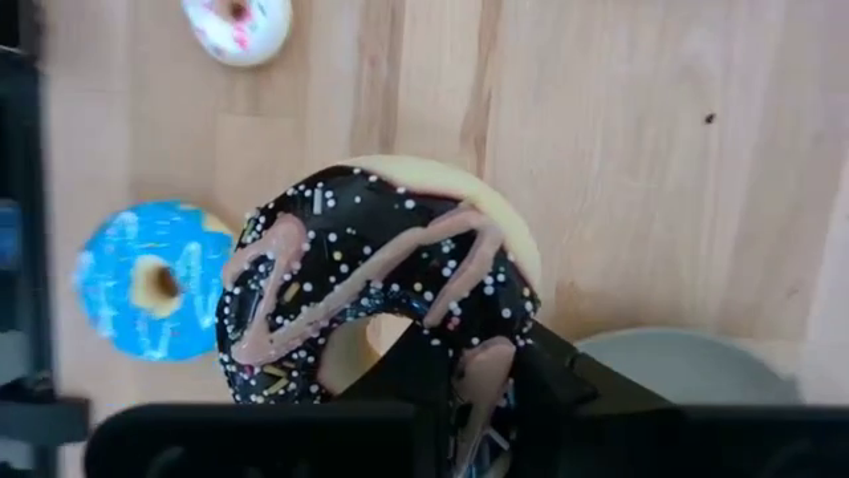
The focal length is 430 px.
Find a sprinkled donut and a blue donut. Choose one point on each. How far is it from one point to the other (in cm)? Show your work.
Sprinkled donut: at (390, 238), depth ~ 8.4 cm
Blue donut: at (151, 259), depth ~ 20.8 cm
Difference in the image plane ~ 12.7 cm
Depth difference = 20.8 - 8.4 = 12.4 cm
Straight-line distance = sqrt(difference in the image plane**2 + depth difference**2) = sqrt(12.7**2 + 12.4**2) = 17.7 cm
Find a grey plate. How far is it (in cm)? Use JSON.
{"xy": [685, 364], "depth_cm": 23.8}
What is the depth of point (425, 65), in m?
0.219
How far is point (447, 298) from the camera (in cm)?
8.2
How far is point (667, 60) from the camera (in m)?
0.218
